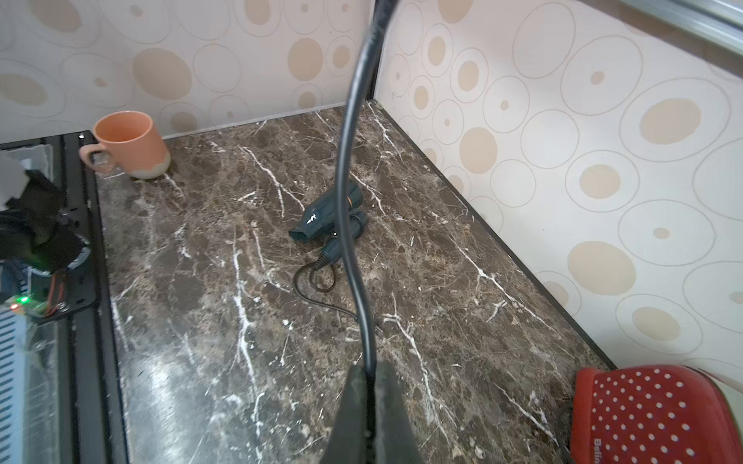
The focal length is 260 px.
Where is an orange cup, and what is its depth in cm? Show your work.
Location: (125, 131)
Opposite edges: (122, 169), (131, 110)
Span in the image = sqrt((131 - 122)^2 + (169 - 110)^2) = 60 px
Physical span ≈ 10.8 cm
Distance = focal length * physical span / span in the image = 260 * 10.8 / 60 = 46.8 cm
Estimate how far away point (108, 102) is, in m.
0.558
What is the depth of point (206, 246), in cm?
48.0
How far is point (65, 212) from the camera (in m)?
0.449
